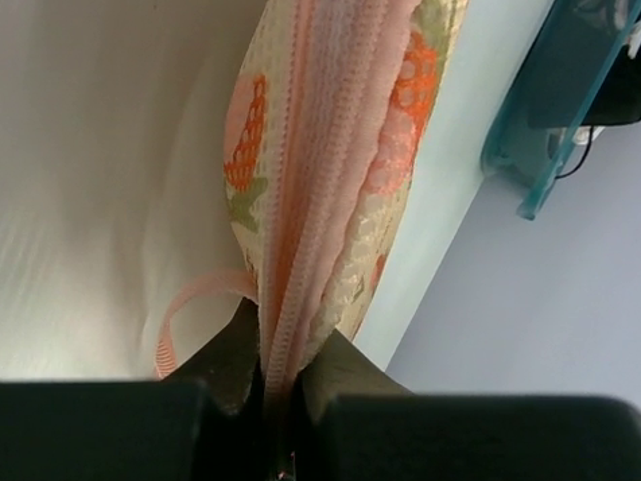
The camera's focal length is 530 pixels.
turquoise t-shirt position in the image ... not in view
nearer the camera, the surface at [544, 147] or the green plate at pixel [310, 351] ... no green plate visible
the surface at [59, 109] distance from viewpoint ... 0.129 meters
